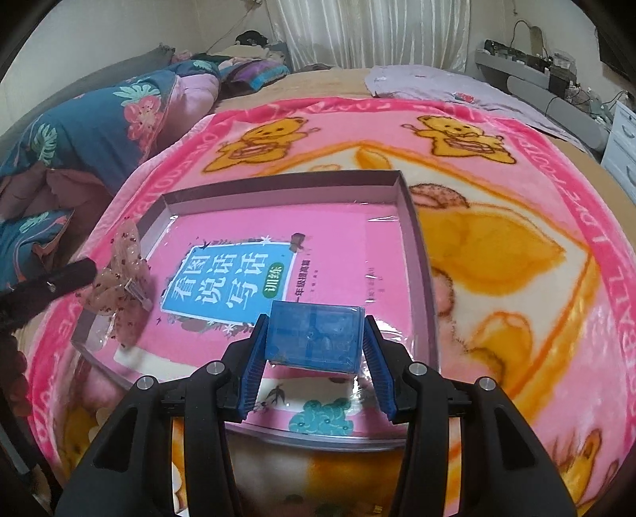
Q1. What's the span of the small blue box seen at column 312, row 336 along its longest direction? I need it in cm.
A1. around 4.1 centimetres

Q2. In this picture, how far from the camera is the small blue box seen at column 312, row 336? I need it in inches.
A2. Close to 3.9 inches.

